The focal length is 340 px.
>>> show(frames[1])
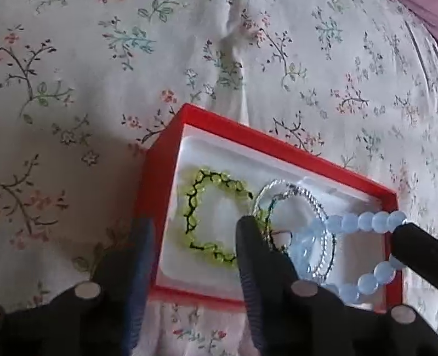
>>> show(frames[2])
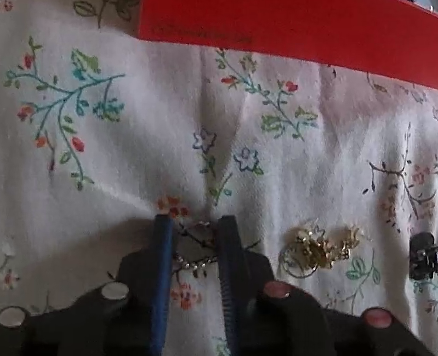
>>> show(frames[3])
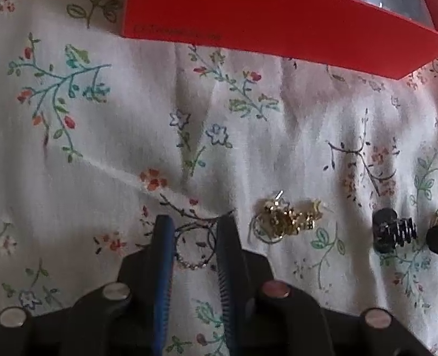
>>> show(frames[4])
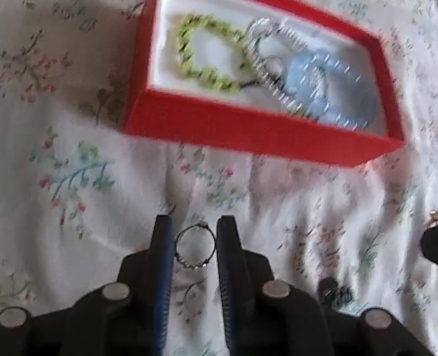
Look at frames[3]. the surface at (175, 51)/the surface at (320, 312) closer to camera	surface at (320, 312)
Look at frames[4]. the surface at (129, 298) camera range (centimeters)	7.8
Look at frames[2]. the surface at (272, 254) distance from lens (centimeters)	12.9
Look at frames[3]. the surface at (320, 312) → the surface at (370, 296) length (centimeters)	11.3
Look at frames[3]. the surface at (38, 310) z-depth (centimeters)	11.5
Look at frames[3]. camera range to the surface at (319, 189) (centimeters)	16.4
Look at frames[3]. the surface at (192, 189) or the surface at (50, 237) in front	surface at (50, 237)
